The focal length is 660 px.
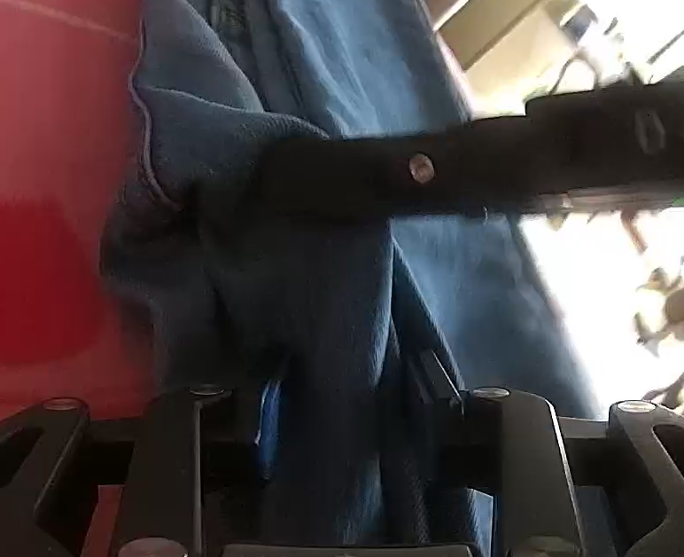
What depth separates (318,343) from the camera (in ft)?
0.465

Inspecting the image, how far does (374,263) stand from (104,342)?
0.072 meters

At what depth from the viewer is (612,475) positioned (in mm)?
89

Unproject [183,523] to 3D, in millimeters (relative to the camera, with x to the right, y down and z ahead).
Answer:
(-18, 28, 70)

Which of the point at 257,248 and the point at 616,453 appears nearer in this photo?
the point at 616,453

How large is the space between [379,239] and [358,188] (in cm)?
1.3

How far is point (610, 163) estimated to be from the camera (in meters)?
0.126

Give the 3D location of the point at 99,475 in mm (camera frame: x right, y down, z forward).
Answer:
(-36, 30, 92)

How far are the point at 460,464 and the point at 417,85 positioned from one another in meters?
0.247

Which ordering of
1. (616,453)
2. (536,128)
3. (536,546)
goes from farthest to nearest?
(536,128), (616,453), (536,546)

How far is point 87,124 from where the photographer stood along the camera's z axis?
0.188 metres

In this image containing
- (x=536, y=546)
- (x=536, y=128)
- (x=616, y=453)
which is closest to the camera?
(x=536, y=546)

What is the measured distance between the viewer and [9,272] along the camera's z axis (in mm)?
147

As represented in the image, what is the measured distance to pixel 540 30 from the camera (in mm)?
1699

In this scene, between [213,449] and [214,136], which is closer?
[213,449]

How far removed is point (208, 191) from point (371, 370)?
0.186 ft

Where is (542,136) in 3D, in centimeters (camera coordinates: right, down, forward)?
(4.2, -2.9, 13.1)

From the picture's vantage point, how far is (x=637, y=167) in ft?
0.405

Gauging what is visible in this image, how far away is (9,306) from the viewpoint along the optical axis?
14.3 cm

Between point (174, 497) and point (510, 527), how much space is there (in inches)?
1.53

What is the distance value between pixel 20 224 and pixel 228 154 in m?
0.058

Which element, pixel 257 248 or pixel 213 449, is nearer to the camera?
pixel 213 449

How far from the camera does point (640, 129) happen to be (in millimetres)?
123
